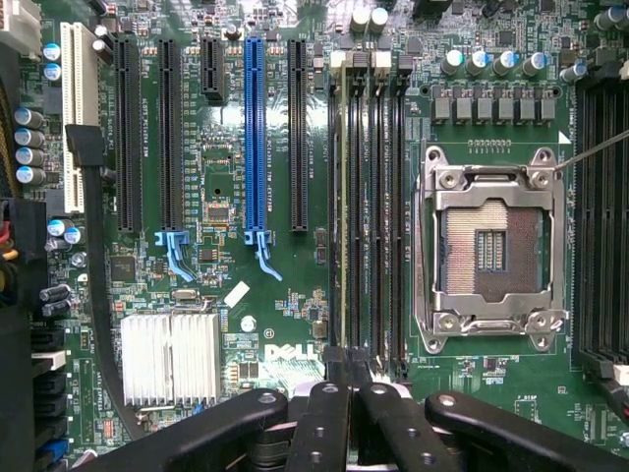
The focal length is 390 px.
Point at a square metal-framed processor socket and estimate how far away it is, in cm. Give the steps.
Position in the image: (487, 267)
Edge pixels: (487, 166), (490, 334)
Span in the image = sqrt((490 - 487)^2 + (334 - 166)^2) = 168 px
Real span ≈ 8.3 cm
Depth = focal length * real span / span in the image = 390 * 8.3 / 168 = 19.3 cm
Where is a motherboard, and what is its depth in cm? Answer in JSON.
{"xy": [330, 172], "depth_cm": 19.0}
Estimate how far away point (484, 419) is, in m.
0.09
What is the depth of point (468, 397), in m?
0.10
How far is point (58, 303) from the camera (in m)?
0.18
